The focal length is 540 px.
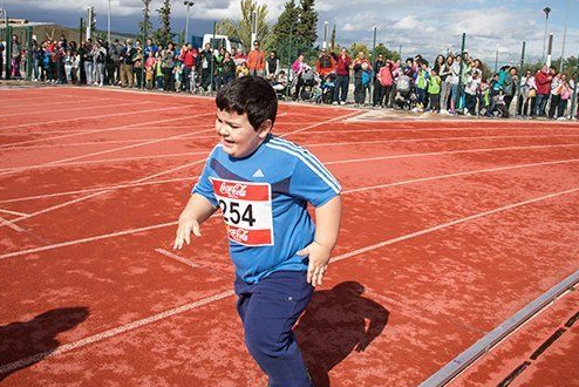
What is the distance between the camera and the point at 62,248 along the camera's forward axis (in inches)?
191

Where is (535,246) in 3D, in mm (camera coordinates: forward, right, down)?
(5786, 2570, 553)

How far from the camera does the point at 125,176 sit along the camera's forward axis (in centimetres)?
757

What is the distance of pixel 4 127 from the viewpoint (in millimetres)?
11238

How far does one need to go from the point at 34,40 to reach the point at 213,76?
30.7ft

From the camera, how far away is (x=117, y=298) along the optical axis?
396 centimetres

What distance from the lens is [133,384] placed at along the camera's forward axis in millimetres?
3015

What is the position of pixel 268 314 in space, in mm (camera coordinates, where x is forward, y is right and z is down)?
(2502, -94, 549)

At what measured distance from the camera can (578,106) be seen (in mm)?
20215

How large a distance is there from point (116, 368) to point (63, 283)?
130 cm

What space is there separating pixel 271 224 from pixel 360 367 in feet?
4.10

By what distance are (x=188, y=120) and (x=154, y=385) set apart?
36.3ft

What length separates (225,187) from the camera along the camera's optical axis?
2688mm

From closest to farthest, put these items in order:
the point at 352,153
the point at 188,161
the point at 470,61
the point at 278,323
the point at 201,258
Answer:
the point at 278,323 < the point at 201,258 < the point at 188,161 < the point at 352,153 < the point at 470,61

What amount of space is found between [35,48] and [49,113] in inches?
481

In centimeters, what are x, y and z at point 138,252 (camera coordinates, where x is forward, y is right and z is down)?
(484, -134, 52)

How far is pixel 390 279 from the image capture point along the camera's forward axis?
465cm

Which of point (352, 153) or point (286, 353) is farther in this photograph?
point (352, 153)

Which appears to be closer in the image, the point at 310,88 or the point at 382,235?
the point at 382,235

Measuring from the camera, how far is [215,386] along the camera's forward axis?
305 centimetres

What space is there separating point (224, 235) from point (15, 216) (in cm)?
220

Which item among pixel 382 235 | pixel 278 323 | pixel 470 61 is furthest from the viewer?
pixel 470 61

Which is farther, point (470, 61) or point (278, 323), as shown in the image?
point (470, 61)
